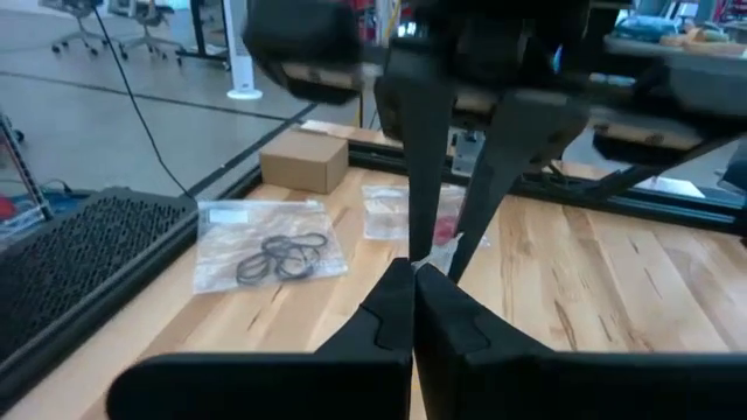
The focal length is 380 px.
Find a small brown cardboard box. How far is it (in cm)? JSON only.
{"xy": [305, 156], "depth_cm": 55.8}
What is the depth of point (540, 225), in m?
0.54
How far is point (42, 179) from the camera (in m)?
2.04
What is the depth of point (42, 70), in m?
3.60
